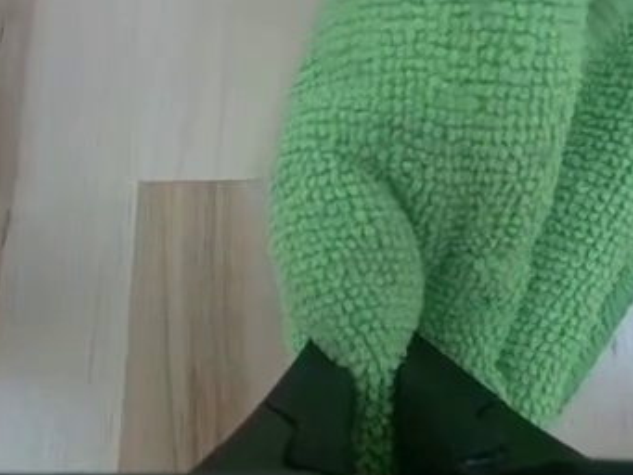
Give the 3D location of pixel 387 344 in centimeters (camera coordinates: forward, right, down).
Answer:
(9.0, 1.0, 1.6)

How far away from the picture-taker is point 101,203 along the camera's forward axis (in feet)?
0.442

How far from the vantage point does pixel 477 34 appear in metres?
0.096

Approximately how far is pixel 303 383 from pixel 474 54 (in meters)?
0.058

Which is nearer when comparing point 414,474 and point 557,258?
point 414,474

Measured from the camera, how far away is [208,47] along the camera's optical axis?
138 millimetres

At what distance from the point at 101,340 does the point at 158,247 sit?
24 millimetres

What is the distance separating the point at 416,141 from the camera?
99mm

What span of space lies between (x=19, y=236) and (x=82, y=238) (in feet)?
0.051

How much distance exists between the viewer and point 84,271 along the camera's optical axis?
13.2 cm

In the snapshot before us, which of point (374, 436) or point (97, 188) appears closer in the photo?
point (374, 436)

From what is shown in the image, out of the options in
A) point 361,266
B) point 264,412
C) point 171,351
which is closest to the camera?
point 264,412

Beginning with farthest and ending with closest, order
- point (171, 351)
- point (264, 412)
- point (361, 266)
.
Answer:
1. point (171, 351)
2. point (361, 266)
3. point (264, 412)

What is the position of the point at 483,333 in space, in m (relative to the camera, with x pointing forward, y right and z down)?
(0.107, 0.029, 0.017)

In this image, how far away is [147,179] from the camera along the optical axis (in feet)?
0.441

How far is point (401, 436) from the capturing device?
0.273 ft

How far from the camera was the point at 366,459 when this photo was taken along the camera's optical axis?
0.086 meters

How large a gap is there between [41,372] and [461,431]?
99mm

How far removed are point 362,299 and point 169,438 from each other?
0.196ft

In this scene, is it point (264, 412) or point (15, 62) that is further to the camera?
point (15, 62)

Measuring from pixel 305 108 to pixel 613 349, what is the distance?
0.074 m

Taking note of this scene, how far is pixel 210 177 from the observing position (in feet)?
0.436

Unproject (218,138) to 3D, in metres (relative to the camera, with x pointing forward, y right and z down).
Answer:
(0.134, -0.022, -0.022)
